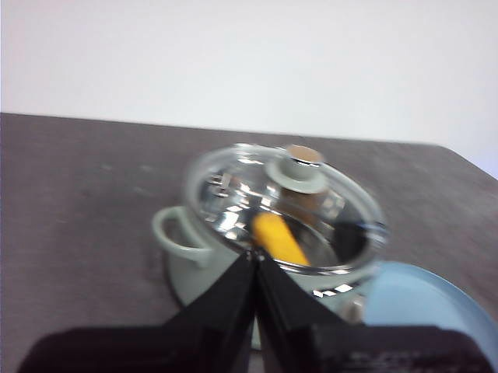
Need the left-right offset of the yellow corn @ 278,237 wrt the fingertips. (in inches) right 1.1
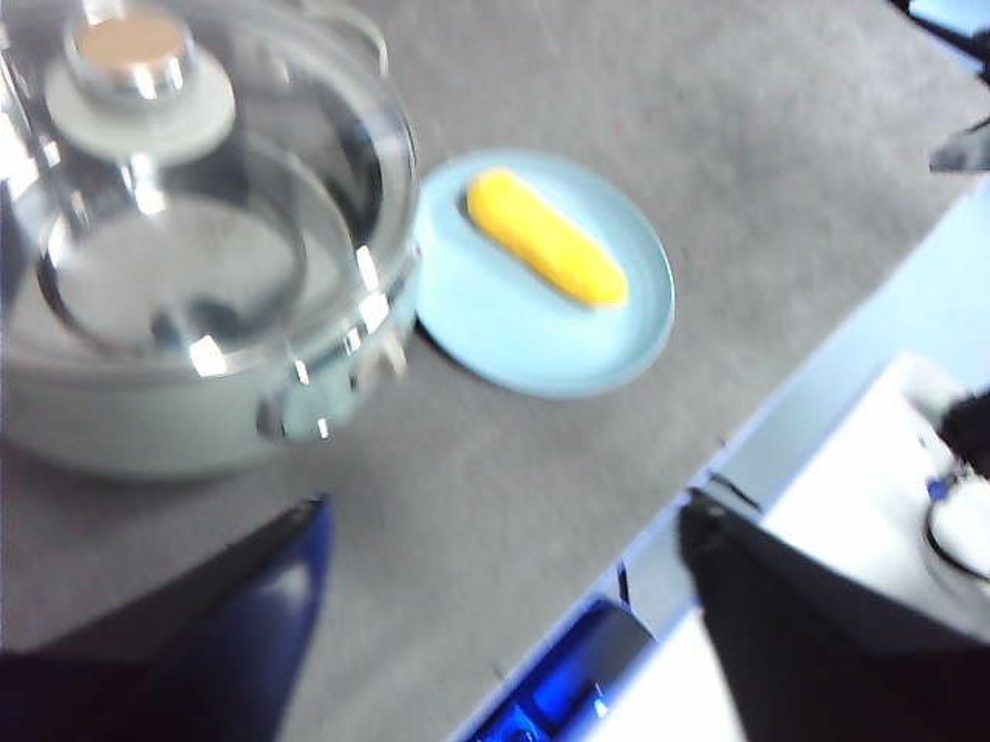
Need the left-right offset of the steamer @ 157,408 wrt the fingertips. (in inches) left 5.6
